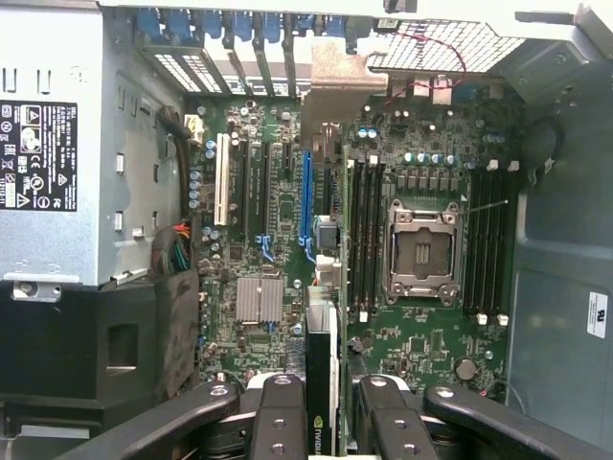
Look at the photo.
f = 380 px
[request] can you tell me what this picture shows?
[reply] a gripper is holding an nvidia graphics card on edge over the green motherboard inside an open computer case.
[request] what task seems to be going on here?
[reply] a gripper seems to be putting a graphics card into a desktop computer or taking it out.
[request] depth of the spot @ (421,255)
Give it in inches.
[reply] 14.5in
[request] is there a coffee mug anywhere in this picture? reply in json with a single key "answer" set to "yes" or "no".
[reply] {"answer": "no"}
